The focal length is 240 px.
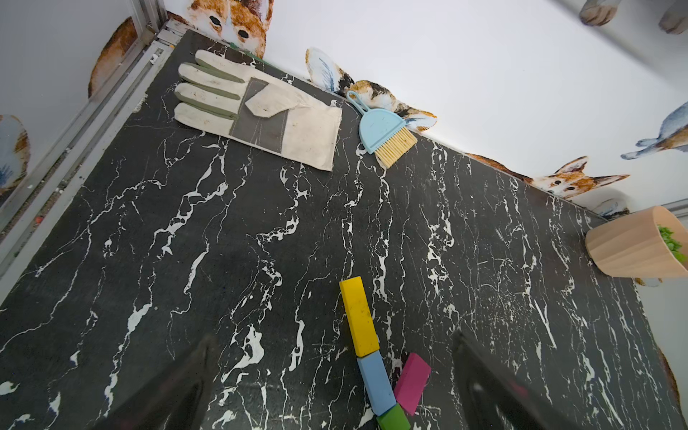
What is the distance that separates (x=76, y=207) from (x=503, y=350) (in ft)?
2.040

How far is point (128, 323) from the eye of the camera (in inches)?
9.91

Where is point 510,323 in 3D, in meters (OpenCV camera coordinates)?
(0.304, 0.185, 0.420)

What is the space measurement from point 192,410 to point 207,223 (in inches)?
10.39

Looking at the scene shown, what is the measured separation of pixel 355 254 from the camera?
1.196 feet

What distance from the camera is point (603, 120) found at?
17.51 inches

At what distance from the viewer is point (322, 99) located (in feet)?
1.467

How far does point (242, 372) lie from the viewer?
0.886 feet

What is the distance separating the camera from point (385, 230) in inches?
15.64

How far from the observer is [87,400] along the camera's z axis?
0.224m

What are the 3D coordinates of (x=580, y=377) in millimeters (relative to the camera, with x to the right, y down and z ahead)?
(441, 284, 433)

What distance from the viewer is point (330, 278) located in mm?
339

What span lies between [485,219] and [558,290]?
0.667ft

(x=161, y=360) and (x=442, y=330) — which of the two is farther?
(x=442, y=330)

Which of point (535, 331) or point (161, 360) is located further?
point (535, 331)

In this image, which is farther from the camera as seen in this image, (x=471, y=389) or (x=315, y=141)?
(x=315, y=141)

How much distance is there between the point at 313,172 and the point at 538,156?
0.519m

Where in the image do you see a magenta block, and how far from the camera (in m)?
(411, 383), 0.313 m
